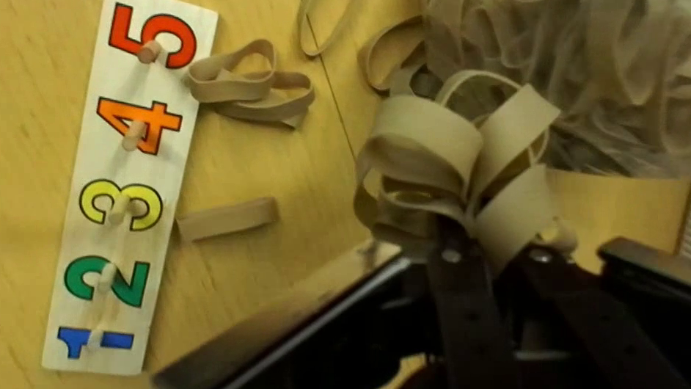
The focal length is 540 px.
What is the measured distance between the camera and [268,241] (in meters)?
0.334

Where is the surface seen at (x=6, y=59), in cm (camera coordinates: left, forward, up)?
(16.6, 27.3, 6.7)

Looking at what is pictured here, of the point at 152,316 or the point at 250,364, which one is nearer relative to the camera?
the point at 250,364

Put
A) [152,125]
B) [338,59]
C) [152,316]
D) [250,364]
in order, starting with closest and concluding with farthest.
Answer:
[250,364]
[152,125]
[338,59]
[152,316]

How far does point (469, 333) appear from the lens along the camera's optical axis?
92 millimetres

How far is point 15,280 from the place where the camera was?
1.011 feet

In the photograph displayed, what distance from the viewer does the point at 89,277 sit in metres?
0.305

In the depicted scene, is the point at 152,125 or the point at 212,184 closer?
the point at 152,125

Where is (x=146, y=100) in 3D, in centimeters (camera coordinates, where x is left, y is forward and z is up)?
(10.2, 28.3, 4.9)

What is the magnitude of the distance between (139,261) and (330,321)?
0.233 metres

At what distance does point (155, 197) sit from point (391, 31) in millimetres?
162

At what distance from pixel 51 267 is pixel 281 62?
171mm

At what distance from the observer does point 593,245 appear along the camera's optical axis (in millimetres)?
389

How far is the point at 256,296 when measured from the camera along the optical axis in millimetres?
343

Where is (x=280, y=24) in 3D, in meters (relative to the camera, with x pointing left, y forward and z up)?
(0.035, 0.295, 0.093)

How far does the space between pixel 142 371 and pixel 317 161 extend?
0.168m

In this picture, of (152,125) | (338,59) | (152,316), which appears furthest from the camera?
(152,316)

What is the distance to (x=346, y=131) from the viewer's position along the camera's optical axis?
12.70 inches

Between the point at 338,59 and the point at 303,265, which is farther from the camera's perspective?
the point at 303,265

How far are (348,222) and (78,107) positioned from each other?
163mm

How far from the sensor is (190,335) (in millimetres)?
341

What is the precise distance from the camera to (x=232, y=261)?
333mm

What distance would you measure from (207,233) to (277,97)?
0.293 ft
